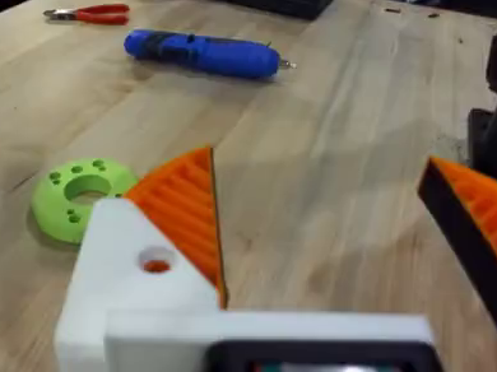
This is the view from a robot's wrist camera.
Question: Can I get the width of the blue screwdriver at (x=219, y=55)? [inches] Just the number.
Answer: 1.7

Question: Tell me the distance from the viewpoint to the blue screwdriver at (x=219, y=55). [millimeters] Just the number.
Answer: 587

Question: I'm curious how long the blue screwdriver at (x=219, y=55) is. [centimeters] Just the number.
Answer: 22.9

